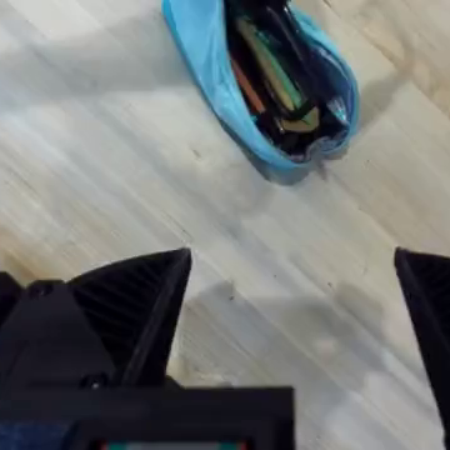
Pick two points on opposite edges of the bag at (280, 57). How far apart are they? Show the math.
Real size ≈ 11.2 cm
Edges: (208, 106), (322, 30)
Apparent size = √((322 - 208)² + (106 - 30)²) = 137 px
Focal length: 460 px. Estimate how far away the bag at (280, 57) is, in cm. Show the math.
Depth = focal length × real size / apparent size = 460 × 11.2 / 137 = 37.6 cm
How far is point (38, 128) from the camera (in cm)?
42.7
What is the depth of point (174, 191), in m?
0.439
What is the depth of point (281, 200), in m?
0.453
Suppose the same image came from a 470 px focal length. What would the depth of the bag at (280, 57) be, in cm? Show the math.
Depth = focal length × real size / apparent size = 470 × 11.2 / 137 = 38.4 cm
